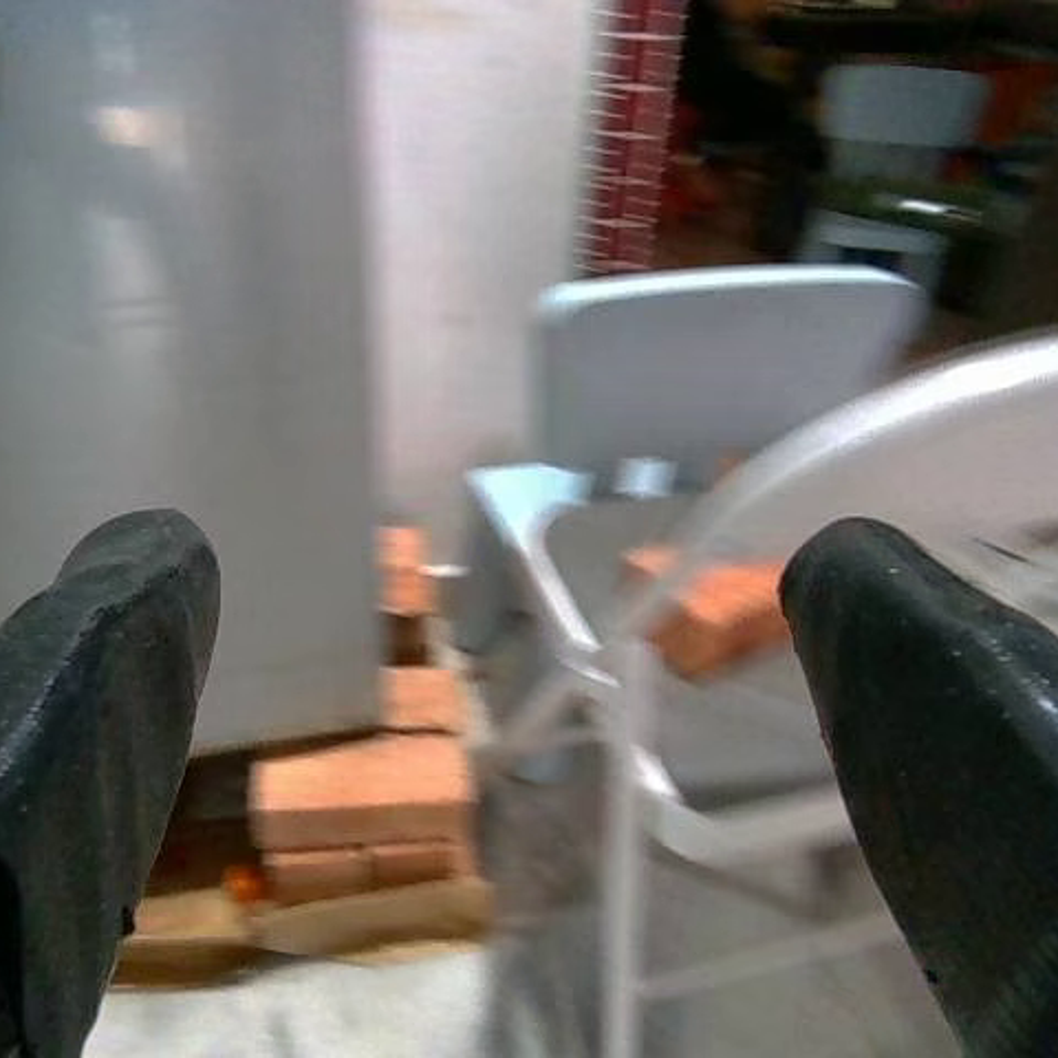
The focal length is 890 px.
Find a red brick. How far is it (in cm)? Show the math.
Location: (391, 787)
Opposite edges: (253, 797), (470, 783)
Size in the image = √((470 - 253)² + (797 - 783)²) = 217 px
Physical size ≈ 19.9 cm
Distance from the camera = focal length · physical size / size in the image = 890 · 19.9 / 217 = 81.6 cm
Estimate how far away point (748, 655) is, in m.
0.631
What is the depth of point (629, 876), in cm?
60.7
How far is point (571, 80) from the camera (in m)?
0.928
